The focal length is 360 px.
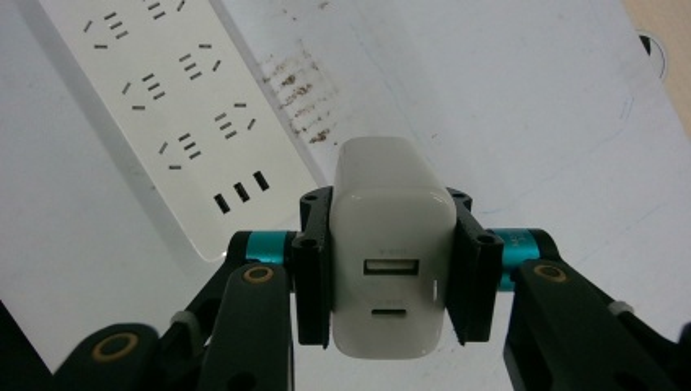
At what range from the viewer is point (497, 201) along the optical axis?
272 mm

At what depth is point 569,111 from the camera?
0.913 ft

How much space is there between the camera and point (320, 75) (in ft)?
0.84

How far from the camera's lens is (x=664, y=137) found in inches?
11.36

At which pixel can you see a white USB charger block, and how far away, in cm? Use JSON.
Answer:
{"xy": [390, 245], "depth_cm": 8.6}

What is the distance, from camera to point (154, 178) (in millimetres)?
217

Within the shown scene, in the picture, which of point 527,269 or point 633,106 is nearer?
point 527,269

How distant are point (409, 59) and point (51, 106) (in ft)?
0.82

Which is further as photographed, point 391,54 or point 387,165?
point 391,54

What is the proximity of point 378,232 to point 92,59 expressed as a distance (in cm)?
22.3

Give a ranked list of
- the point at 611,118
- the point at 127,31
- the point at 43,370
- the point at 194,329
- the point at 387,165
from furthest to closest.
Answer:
the point at 611,118 > the point at 43,370 > the point at 127,31 > the point at 387,165 > the point at 194,329

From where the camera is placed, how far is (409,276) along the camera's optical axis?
89mm

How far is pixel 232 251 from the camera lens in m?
0.09

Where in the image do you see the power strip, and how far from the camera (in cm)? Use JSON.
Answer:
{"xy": [163, 105], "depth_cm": 21.7}

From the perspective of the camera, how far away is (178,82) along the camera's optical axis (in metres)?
0.22

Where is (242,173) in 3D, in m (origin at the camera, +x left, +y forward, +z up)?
(0.065, 0.222, 0.013)

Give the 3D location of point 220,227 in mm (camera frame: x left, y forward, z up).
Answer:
(77, 221, -20)

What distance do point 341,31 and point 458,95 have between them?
99 mm

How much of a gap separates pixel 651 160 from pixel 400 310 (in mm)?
311
